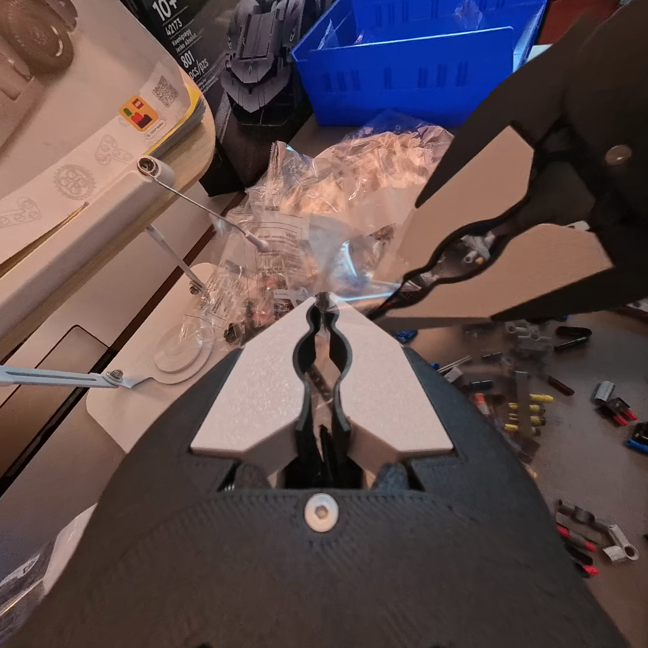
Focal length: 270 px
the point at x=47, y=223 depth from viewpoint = 6.1 in
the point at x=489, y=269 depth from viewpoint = 4.3 in
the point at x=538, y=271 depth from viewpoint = 4.0 in
